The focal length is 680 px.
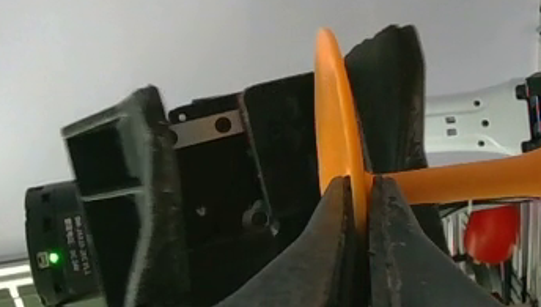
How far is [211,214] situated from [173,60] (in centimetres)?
61.0

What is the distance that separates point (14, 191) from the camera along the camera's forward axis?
0.910 metres

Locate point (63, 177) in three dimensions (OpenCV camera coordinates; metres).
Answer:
(-0.255, 0.027, 0.905)

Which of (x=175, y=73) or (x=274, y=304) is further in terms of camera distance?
(x=175, y=73)

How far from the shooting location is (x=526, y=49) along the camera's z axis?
2.822ft

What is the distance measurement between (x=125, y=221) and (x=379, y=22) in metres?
0.654

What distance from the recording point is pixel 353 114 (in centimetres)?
15.1

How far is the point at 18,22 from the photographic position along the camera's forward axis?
820mm

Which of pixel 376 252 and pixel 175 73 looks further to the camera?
pixel 175 73

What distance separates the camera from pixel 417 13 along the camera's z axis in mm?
833

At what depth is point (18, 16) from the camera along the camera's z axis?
816mm

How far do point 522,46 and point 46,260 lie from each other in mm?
718

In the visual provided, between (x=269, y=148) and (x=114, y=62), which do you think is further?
(x=114, y=62)

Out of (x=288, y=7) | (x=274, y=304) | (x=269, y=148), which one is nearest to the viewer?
(x=274, y=304)

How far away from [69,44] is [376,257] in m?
0.789

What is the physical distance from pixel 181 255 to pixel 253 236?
51mm

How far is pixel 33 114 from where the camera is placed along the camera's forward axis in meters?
0.869

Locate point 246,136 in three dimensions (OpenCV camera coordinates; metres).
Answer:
(-0.008, -0.007, 0.262)

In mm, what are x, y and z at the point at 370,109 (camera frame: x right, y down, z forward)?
(33, -15, 222)

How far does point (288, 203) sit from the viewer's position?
0.254m

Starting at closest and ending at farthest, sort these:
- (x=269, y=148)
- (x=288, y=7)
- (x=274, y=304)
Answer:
(x=274, y=304) → (x=269, y=148) → (x=288, y=7)

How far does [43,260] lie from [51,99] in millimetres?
583

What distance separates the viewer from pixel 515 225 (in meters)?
1.026
